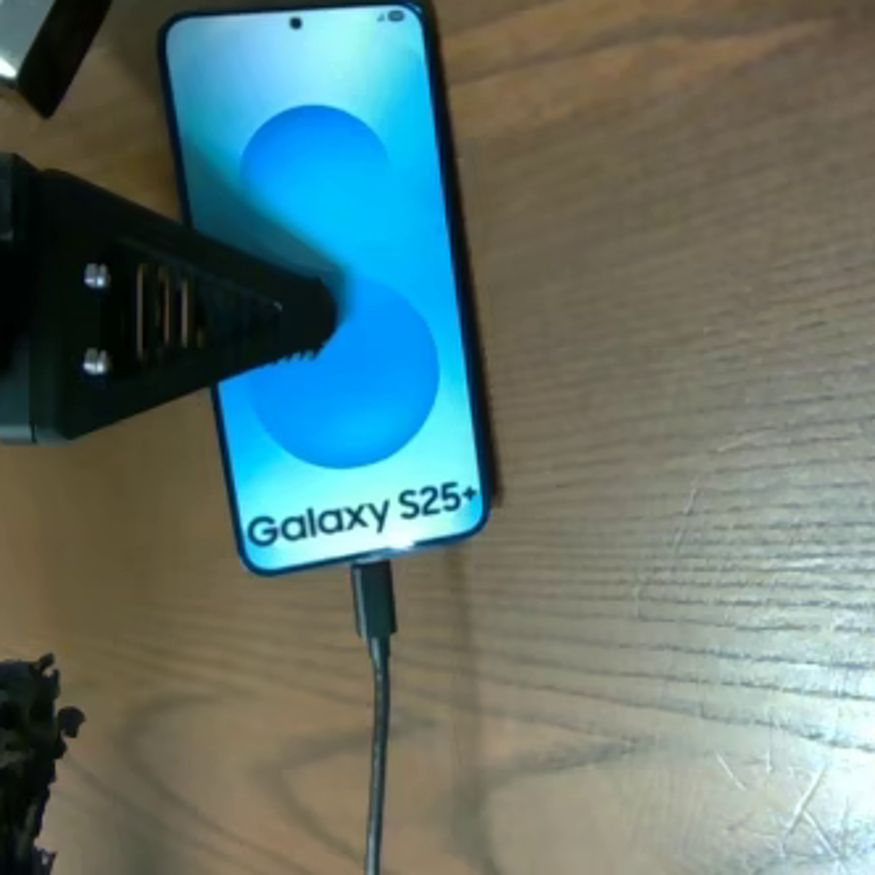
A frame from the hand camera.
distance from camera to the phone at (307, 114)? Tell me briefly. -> That's 24.2 centimeters.
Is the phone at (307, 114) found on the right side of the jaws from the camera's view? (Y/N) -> N
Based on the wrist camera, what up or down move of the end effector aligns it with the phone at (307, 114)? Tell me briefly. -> Nudge it 4.4 centimeters up.
